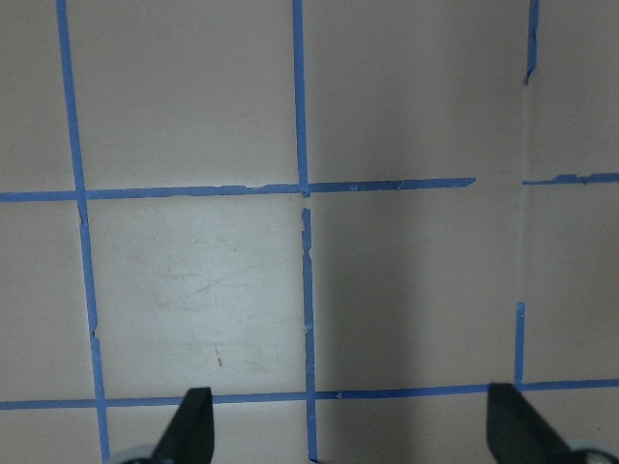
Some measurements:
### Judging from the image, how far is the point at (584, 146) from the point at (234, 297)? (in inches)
About 16 in.

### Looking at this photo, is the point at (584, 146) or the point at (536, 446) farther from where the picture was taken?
The point at (584, 146).

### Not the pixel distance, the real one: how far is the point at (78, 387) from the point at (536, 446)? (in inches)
About 21 in.

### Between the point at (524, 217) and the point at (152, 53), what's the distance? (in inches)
About 17 in.

